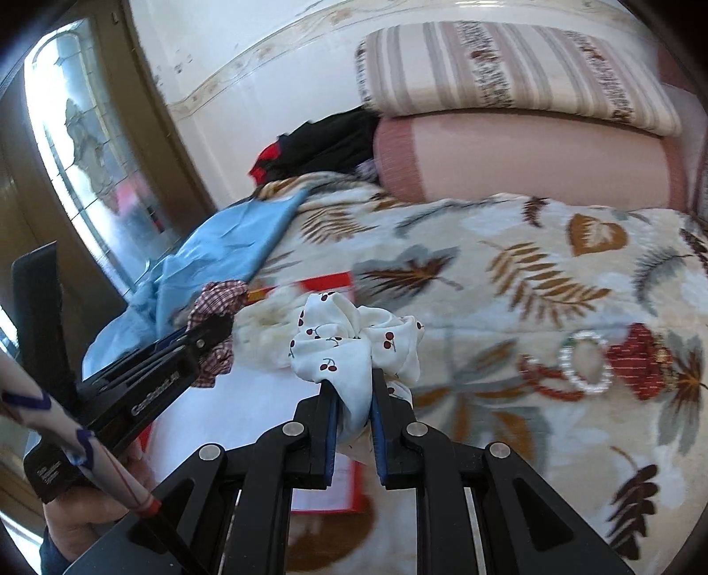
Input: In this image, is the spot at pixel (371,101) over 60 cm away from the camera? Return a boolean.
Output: False
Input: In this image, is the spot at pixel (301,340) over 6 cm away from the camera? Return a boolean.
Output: True
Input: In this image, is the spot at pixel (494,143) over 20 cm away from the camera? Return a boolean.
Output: True
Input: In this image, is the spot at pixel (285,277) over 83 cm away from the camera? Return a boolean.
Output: False
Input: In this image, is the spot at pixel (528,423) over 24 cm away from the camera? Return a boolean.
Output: False
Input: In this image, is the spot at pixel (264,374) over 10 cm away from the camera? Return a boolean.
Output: True
